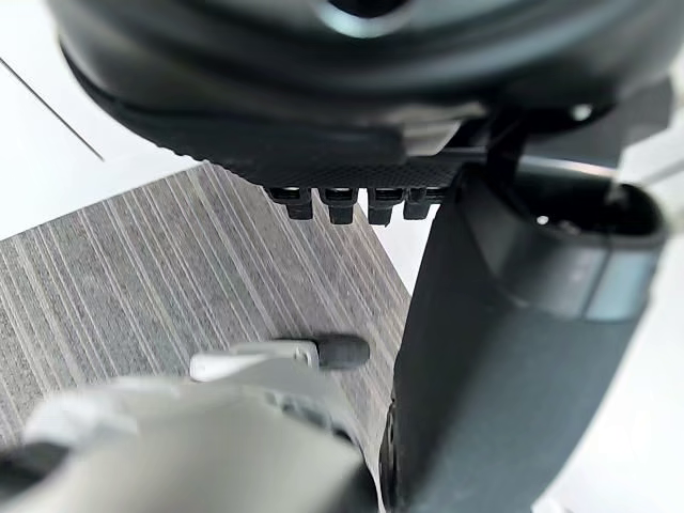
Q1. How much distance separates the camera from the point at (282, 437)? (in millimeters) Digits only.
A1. 96

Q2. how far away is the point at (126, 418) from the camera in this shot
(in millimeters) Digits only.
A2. 92

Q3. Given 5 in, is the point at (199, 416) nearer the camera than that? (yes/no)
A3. yes

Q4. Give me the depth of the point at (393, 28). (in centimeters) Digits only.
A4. 3.7

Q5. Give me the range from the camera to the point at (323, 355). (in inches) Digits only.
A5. 22.9

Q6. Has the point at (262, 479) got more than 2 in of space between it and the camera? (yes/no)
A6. yes

